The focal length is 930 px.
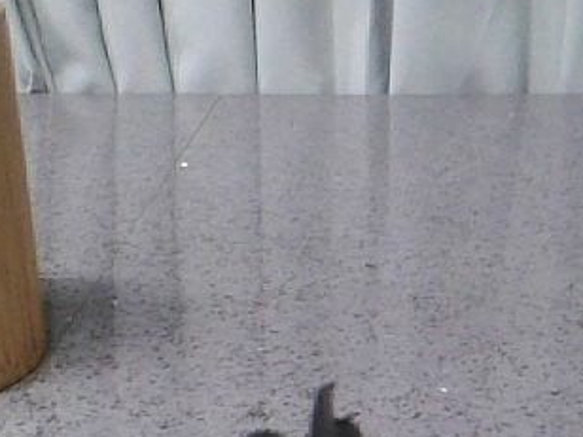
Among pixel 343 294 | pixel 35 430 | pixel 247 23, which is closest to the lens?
pixel 35 430

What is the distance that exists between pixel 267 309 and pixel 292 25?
41.4 cm

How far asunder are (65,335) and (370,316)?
0.406 feet

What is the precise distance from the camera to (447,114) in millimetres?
707

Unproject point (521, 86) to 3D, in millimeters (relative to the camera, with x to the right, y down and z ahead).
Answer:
(187, -107, 763)

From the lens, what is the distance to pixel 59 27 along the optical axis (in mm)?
770

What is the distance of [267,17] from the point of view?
75.6 centimetres

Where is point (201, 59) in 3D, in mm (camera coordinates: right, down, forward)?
(-74, -131, 775)

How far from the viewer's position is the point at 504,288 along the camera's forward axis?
0.407 m

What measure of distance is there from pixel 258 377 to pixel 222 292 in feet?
0.258

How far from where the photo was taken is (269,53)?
0.768 m

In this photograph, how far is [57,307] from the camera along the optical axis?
39.8 centimetres

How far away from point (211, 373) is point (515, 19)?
0.501 metres

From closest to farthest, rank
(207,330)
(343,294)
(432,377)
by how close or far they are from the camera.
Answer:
(432,377)
(207,330)
(343,294)

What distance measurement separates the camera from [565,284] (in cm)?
41.0

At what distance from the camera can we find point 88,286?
1.367 ft

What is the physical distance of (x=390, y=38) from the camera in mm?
767

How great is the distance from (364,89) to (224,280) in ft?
1.274

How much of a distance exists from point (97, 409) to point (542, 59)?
0.548 meters

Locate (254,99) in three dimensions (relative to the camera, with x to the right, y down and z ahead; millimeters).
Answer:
(-30, -97, 765)

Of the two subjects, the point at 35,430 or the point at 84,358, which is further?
the point at 84,358

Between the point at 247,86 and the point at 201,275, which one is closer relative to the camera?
the point at 201,275

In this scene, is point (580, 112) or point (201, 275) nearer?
point (201, 275)
